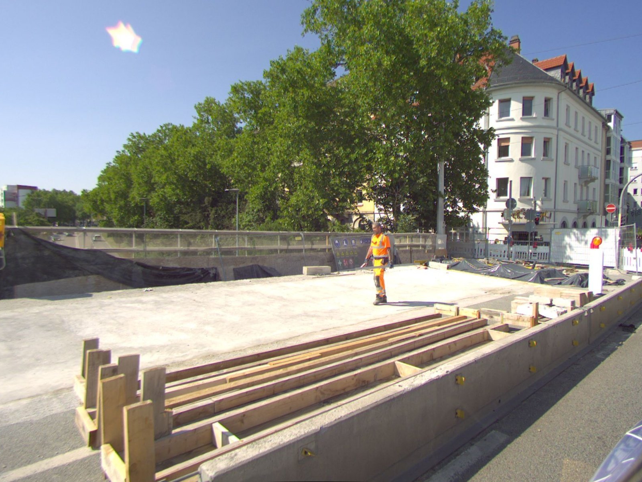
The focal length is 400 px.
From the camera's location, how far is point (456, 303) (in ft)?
30.7

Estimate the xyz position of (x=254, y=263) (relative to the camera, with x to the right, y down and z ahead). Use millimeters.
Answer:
(-2192, 706, 13179)

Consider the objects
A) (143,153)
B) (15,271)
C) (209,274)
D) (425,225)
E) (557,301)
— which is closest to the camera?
(557,301)

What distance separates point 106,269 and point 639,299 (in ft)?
40.1

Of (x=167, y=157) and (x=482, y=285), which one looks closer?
(x=482, y=285)

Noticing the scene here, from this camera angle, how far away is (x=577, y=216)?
39.6m

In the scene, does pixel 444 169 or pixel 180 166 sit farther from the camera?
pixel 180 166

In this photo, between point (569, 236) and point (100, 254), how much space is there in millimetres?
20628

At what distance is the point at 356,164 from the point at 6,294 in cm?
1705

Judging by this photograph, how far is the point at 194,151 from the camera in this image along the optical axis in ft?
130

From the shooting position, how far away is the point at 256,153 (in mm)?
31164

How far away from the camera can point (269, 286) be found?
10.6m

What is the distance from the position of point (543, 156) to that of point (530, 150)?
407 cm

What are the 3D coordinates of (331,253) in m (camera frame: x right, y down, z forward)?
(0.42, 0.49, 15.73)

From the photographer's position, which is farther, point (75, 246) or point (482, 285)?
point (482, 285)

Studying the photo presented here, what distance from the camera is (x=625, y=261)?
1775 cm

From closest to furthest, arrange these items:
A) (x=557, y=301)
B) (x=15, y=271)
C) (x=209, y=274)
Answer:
(x=557, y=301) < (x=15, y=271) < (x=209, y=274)

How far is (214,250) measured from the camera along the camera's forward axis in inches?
480

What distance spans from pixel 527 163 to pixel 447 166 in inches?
572

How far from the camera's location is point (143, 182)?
2157 inches

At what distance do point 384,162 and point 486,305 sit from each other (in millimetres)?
13621

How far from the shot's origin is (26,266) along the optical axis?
883 centimetres

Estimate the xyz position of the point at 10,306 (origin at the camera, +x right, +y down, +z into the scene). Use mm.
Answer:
(-5688, 1156, 7268)
